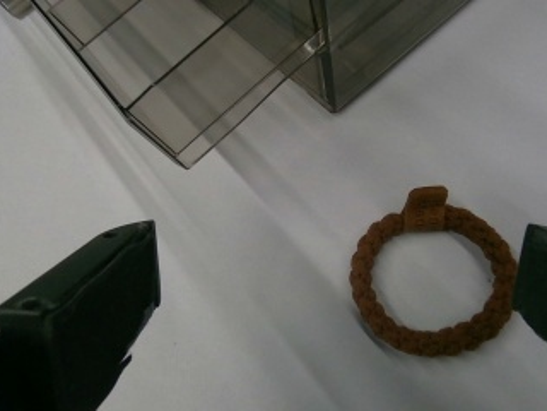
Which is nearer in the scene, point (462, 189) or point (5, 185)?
point (462, 189)

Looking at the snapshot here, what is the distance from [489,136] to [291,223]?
0.085 m

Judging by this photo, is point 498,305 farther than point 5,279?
No

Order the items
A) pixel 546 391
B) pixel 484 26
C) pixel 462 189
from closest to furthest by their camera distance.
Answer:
pixel 546 391 < pixel 462 189 < pixel 484 26

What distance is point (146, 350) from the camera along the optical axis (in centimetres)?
14.0

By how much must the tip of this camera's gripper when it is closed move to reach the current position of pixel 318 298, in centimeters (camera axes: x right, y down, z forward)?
(0.0, 2.7, 2.0)

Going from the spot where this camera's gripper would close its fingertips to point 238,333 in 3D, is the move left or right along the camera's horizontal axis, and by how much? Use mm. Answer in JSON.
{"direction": "left", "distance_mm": 28}

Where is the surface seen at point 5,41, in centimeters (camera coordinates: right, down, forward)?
(-15.6, -9.6, 22.6)

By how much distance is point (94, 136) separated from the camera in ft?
0.604

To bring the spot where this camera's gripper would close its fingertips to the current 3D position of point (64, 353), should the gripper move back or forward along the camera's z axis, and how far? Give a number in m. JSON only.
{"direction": "back", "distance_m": 0.059}

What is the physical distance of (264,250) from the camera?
0.143 meters

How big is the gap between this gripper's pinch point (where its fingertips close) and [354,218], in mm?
32

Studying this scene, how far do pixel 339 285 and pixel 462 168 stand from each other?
0.065 metres

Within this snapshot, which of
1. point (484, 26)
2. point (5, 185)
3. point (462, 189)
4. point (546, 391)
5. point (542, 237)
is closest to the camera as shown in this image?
point (542, 237)

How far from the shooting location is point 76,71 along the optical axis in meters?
0.203

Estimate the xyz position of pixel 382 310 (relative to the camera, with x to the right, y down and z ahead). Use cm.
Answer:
(3.6, 3.5, 12.1)

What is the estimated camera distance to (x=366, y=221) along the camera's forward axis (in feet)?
0.453

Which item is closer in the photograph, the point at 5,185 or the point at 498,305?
the point at 498,305

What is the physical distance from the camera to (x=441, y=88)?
0.152 m

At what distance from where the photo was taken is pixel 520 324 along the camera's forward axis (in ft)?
0.374

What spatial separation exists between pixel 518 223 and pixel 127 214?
0.504 feet

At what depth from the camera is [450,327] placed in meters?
0.115

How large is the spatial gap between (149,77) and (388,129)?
0.396 feet

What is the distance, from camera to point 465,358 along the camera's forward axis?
0.114 m

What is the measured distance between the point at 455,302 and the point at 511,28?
4.84 inches

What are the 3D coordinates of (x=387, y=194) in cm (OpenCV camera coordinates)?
(4.4, -0.4, 14.0)

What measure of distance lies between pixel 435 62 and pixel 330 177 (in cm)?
7.0
